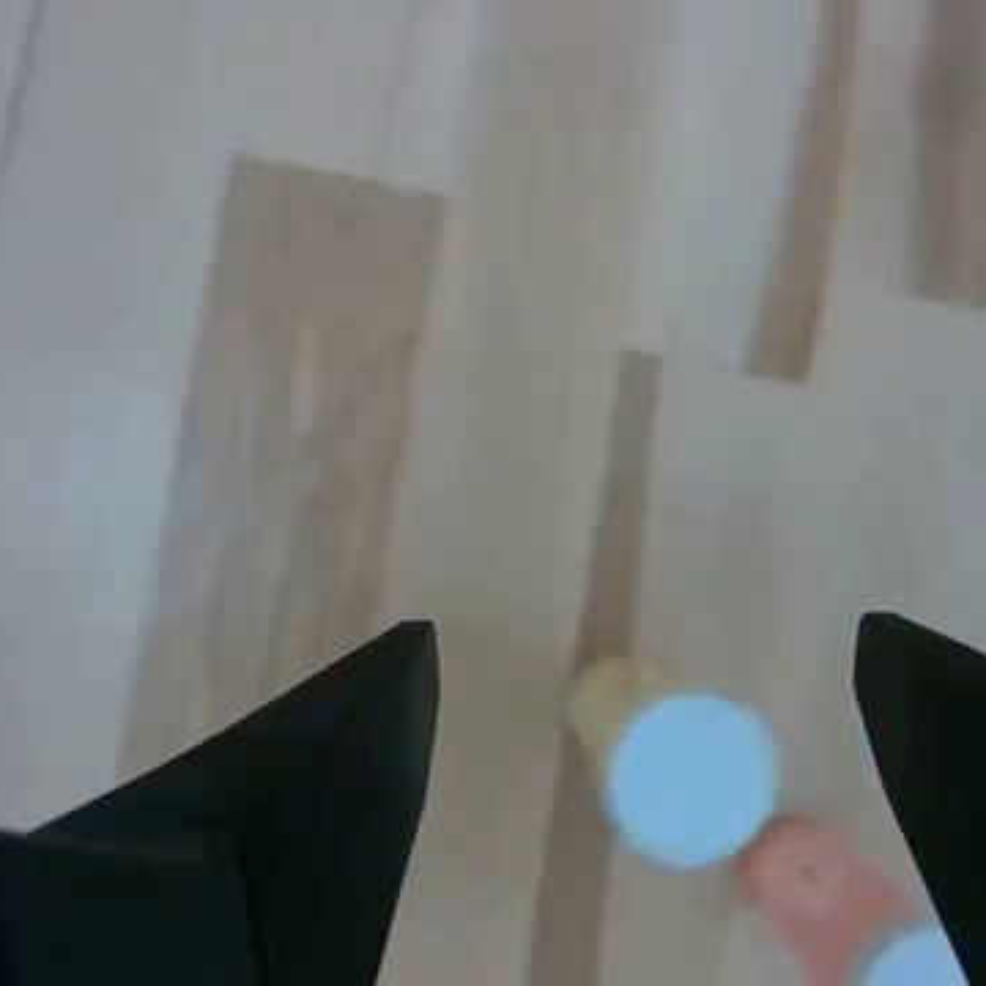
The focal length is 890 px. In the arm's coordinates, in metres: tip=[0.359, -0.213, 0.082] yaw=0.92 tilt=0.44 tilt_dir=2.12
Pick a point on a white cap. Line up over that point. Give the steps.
White cap: pixel (697, 751)
Spot straight below the gripper: (540, 610)
Gap right in the image ≈ 0.015 m
Gap up in the image ≈ -0.018 m
Image right, in the arm's axes = (cos(yaw), sin(yaw)) = (cos(0.92), sin(0.92)) = (0.606, 0.796)
Image up, in the arm's axes = (-sin(yaw), cos(yaw)) = (-0.796, 0.606)
Move = gap right * image right + gap up * image up = 0.015 * (0.606, 0.796) + (-0.018) * (-0.796, 0.606) = (0.023, 0.001) m
Goal = tip + move = (0.359, -0.213) + (0.023, 0.001) = (0.382, -0.212) m
Length of the move = sqrt(0.023^2 + 0.001^2) = 0.023 m
Lined up already (within 0.02 m)? 0.023 >= 0.02, so no
